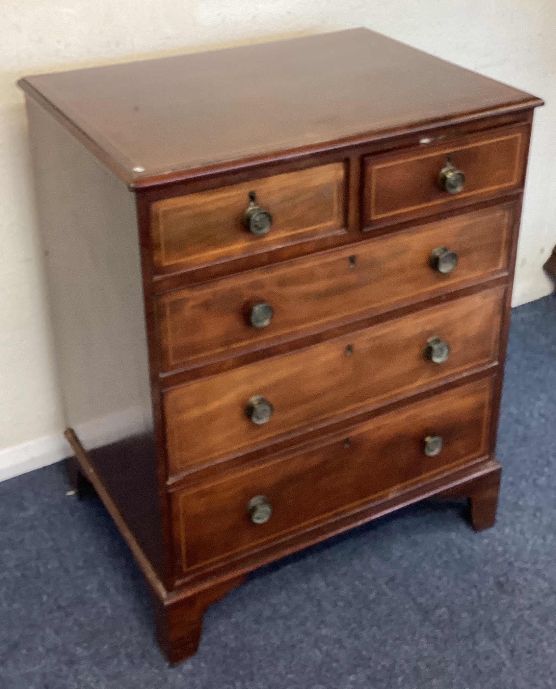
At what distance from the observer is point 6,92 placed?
154cm

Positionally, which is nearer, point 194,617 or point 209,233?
point 209,233

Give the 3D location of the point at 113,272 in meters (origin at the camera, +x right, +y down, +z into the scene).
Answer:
(-0.24, -0.11, 1.26)

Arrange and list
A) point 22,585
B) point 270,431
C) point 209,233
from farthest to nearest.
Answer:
point 22,585, point 270,431, point 209,233

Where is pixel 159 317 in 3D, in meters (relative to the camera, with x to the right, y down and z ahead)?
(-0.17, -0.04, 1.18)

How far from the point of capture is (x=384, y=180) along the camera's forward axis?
1.26m

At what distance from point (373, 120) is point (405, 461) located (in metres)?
0.66

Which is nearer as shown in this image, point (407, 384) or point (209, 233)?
point (209, 233)

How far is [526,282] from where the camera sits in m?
2.52

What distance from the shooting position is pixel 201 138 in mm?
1187

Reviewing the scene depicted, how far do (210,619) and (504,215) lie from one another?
90 centimetres

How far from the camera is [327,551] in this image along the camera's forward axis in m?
1.73

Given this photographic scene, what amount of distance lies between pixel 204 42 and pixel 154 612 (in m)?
1.09

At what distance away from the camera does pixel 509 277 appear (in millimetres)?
1500

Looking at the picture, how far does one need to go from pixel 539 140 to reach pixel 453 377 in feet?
3.28

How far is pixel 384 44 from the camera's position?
1594 millimetres

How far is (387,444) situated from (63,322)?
0.66 metres

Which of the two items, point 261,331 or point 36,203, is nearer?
point 261,331

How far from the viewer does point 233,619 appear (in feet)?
5.20

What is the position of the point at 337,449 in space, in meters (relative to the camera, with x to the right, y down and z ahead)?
(0.11, 0.19, 1.50)

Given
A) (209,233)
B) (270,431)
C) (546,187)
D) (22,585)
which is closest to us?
(209,233)

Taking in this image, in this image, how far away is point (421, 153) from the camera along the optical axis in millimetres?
1269

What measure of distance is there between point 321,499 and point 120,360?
1.49 ft
